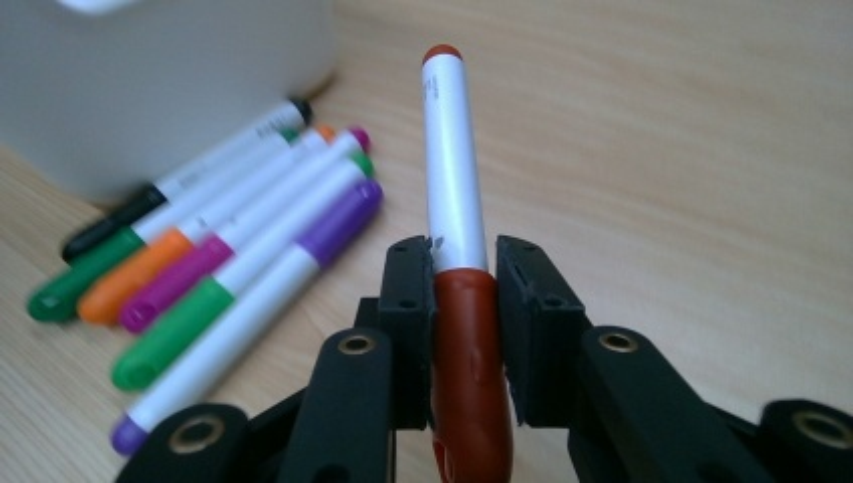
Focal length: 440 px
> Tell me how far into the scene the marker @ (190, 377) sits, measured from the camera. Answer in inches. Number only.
5.8
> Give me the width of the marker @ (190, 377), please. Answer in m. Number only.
0.015
